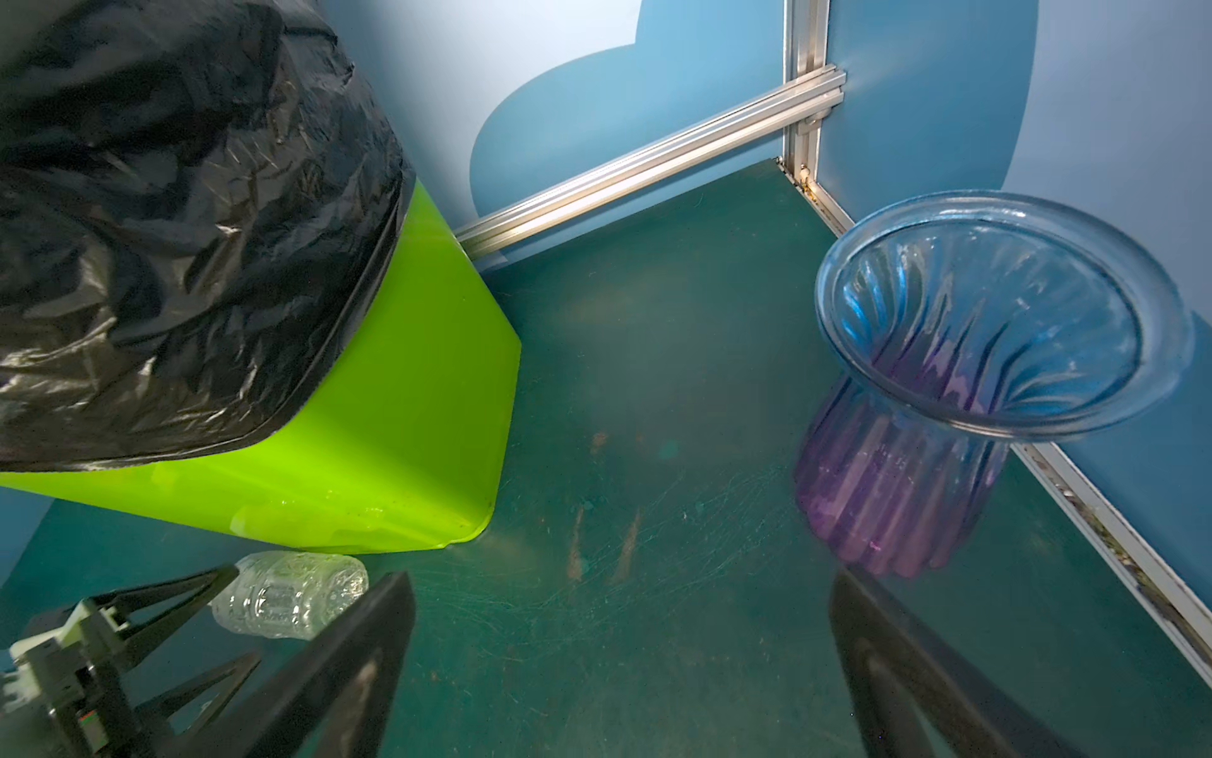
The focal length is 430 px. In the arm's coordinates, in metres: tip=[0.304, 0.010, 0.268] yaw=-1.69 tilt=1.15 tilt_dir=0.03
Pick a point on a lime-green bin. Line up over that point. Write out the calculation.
Lime-green bin: at (376, 475)
Going straight down, the gripper lands at: (719, 662)
Gap right in the picture ≈ -0.193 m
Gap up in the picture ≈ 0.092 m
Picture right, in the arm's axes = (cos(yaw), sin(yaw)) = (cos(-1.69), sin(-1.69)) = (-0.119, -0.993)
Picture up, in the arm's axes = (-sin(yaw), cos(yaw)) = (0.993, -0.119)
Move = gap right × picture right + gap up × picture up = -0.193 × (-0.119, -0.993) + 0.092 × (0.993, -0.119) = (0.114, 0.181) m
New position = tip + move = (0.304, 0.010) + (0.114, 0.181) = (0.418, 0.191) m
Length of the move = √(0.114² + 0.181²) = 0.214 m
Lined up before moving (within 0.02 m)? 0.214 ≥ 0.02, so no
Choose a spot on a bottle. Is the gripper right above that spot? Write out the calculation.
Bottle: at (288, 593)
Going straight down, the gripper lands at: (719, 662)
Gap right in the picture ≈ -0.339 m
Gap up in the picture ≈ 0.048 m
Picture right, in the arm's axes = (cos(yaw), sin(yaw)) = (cos(-1.69), sin(-1.69)) = (-0.119, -0.993)
Picture up, in the arm's axes = (-sin(yaw), cos(yaw)) = (0.993, -0.119)
Move = gap right × picture right + gap up × picture up = -0.339 × (-0.119, -0.993) + 0.048 × (0.993, -0.119) = (0.088, 0.331) m
New position = tip + move = (0.304, 0.010) + (0.088, 0.331) = (0.392, 0.341) m
Length of the move = √(0.088² + 0.331²) = 0.342 m
Lined up (within 0.02 m)? 0.342 ≥ 0.02, so no
